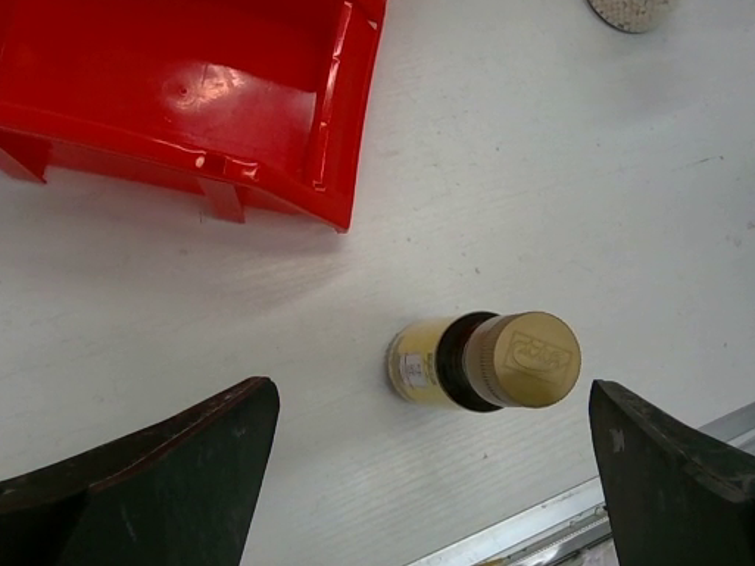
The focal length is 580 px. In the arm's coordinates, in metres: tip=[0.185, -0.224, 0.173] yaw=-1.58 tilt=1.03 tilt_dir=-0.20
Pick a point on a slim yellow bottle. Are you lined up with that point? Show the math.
Slim yellow bottle: pixel (492, 362)
Going straight down, the gripper lands at: (350, 394)
Offset right in the picture: about 0.021 m
Offset up in the picture: about 0.009 m
Picture right, in the arm's axes = (cos(yaw), sin(yaw)) = (cos(-1.58), sin(-1.58)) = (-0.009, -1.000)
Picture up, in the arm's axes = (-sin(yaw), cos(yaw)) = (1.000, -0.009)
Move = offset right * picture right + offset up * picture up = 0.021 * (-0.009, -1.000) + 0.009 * (1.000, -0.009) = (0.009, -0.021) m
New position = tip + move = (0.185, -0.224) + (0.009, -0.021) = (0.194, -0.245) m
Distance to move = sqrt(0.009^2 + (-0.021)^2) = 0.023 m
Lined up (within 0.02 m)? 0.023 >= 0.02, so no
